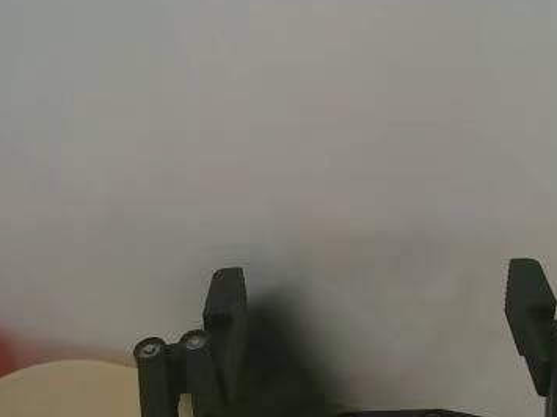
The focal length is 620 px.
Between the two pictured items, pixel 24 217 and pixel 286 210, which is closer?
pixel 286 210

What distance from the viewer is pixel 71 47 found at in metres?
0.192

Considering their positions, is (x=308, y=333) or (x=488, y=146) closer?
(x=488, y=146)

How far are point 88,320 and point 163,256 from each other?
65 millimetres

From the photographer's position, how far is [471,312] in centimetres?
21.6

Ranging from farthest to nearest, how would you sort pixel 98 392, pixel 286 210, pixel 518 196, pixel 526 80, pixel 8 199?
pixel 98 392 > pixel 8 199 > pixel 286 210 > pixel 518 196 > pixel 526 80

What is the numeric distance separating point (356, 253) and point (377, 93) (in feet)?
0.208

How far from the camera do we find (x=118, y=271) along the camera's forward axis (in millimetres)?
255

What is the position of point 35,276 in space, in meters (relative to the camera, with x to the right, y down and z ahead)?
(-0.101, 0.028, 0.273)

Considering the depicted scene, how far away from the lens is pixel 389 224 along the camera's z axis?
0.658ft

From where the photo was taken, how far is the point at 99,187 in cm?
22.7

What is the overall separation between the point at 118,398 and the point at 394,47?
7.65 inches

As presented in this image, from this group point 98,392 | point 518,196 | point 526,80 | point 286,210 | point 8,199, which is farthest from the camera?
point 98,392

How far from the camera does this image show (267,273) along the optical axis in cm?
23.1

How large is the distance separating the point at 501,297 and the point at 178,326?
0.134 meters

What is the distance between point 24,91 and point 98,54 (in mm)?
35

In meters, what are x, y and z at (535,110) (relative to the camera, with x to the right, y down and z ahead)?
(0.070, -0.027, 0.160)

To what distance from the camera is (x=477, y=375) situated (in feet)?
0.777

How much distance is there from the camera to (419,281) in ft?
0.700

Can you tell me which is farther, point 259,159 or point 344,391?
point 344,391

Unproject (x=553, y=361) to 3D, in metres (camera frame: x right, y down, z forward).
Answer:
(0.063, 0.035, 0.139)

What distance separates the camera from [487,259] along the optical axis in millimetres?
198

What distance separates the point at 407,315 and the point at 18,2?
164mm
